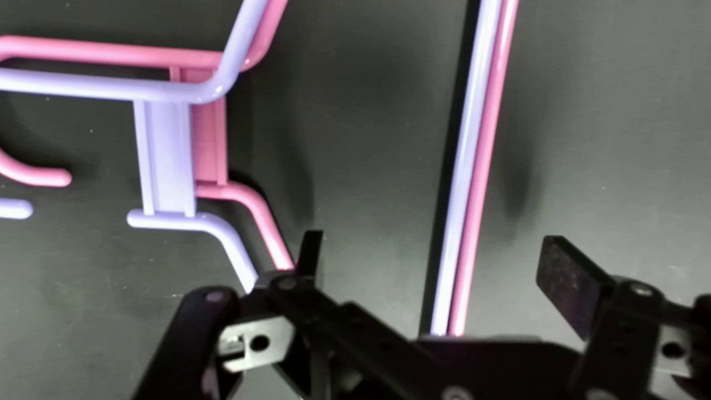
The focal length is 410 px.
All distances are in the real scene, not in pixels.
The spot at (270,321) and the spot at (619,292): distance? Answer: About 9.8 cm
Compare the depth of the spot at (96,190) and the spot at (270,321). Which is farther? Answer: The spot at (96,190)
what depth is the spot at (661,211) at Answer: About 18.0 cm
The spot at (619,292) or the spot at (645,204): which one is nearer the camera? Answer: The spot at (619,292)
